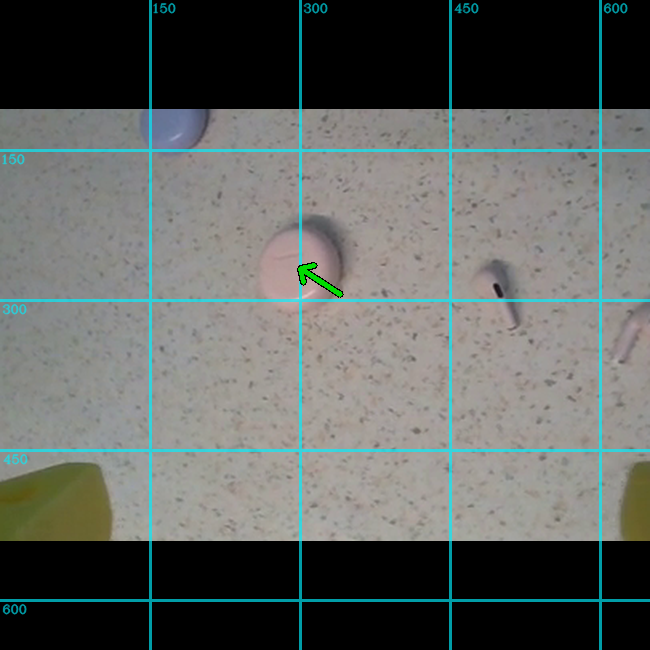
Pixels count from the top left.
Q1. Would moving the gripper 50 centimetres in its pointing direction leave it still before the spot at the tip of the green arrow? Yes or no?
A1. No.

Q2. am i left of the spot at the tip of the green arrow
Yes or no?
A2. No.

